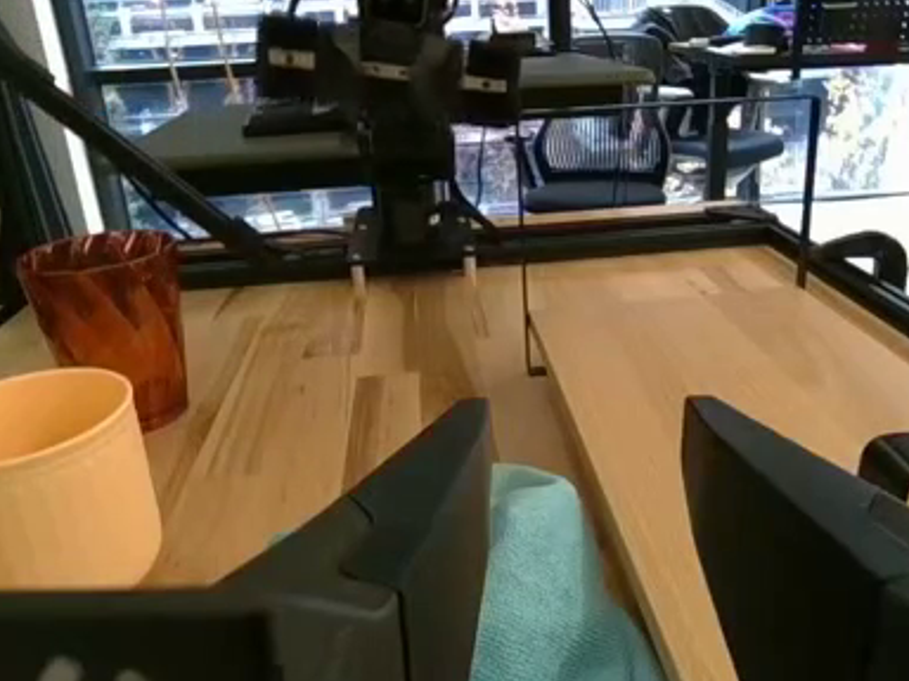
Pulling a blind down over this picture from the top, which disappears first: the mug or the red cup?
The red cup.

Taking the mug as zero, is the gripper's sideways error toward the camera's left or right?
Right.

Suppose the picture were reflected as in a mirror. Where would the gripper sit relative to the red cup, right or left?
Left.

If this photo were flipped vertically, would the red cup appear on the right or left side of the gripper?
Left.

